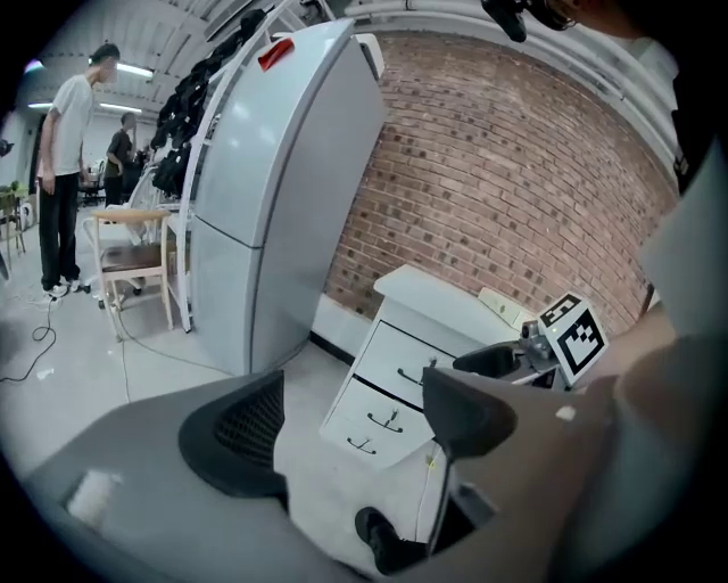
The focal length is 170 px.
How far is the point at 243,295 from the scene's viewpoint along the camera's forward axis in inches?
19.52

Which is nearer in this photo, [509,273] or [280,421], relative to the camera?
[280,421]

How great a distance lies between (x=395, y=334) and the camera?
39.3 cm

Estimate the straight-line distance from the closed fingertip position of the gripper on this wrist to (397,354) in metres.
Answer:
0.318

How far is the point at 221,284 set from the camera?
54.1 cm

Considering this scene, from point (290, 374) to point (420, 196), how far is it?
1180 mm

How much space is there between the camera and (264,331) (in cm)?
67.1

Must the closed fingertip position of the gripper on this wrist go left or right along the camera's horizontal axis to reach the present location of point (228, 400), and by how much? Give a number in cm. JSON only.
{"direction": "left", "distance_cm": 5.7}

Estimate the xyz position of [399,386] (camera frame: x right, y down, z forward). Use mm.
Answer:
(103, 260, 407)

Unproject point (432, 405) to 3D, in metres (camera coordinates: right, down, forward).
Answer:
(0.037, 0.060, 0.073)

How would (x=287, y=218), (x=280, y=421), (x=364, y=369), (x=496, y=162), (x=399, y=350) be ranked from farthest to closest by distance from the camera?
(x=496, y=162) > (x=287, y=218) > (x=364, y=369) > (x=399, y=350) > (x=280, y=421)

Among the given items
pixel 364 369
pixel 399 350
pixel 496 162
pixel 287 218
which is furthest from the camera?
pixel 496 162

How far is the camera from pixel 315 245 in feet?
2.474

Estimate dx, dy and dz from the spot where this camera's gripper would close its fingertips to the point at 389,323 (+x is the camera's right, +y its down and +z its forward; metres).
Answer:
(0.062, 0.034, 0.290)

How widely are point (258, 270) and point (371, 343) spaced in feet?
1.376

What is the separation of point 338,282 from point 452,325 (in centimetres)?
83.4

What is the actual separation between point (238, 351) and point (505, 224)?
134.8 cm

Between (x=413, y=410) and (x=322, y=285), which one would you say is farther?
(x=322, y=285)

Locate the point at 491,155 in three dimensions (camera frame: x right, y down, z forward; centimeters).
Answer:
(67.3, -67.5, 61.9)

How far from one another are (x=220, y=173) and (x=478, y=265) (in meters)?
1.186

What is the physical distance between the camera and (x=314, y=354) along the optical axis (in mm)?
1061

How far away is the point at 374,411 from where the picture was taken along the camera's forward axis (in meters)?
0.439

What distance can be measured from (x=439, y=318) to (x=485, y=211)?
756 millimetres

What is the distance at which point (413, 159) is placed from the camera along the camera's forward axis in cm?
76.8

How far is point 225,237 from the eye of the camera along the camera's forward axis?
479mm

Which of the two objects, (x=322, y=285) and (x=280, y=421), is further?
(x=322, y=285)

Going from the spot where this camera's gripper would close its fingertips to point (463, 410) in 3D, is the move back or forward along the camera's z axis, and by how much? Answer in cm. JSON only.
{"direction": "back", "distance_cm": 6.0}
